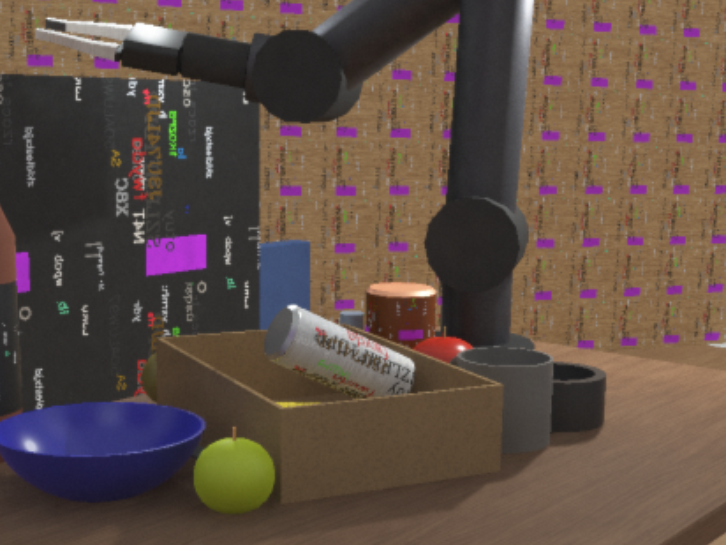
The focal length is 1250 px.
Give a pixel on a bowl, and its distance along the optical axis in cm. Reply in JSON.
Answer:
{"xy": [99, 438], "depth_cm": 106.0}

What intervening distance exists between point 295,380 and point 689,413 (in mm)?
406

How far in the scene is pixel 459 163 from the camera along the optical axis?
4.571 ft

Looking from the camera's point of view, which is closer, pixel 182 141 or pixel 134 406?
pixel 134 406

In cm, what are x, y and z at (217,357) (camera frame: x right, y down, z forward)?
(-14.2, 8.3, 123.7)

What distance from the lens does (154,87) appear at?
1.741 metres

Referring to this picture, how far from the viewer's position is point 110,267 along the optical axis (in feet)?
5.610

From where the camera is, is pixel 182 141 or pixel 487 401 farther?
pixel 182 141

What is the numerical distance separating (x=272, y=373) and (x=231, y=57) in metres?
0.418

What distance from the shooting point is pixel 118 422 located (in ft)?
3.502

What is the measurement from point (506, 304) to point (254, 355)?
319 millimetres

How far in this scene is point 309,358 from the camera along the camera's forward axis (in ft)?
3.563

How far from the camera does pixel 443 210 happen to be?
1378 mm

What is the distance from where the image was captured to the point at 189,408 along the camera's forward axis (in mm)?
1135

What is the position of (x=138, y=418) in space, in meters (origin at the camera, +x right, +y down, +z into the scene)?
(-0.189, 0.124, 1.067)

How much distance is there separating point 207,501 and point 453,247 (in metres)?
0.539

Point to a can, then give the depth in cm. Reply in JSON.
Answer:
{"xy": [337, 355], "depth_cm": 109.5}

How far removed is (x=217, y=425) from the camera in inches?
42.20
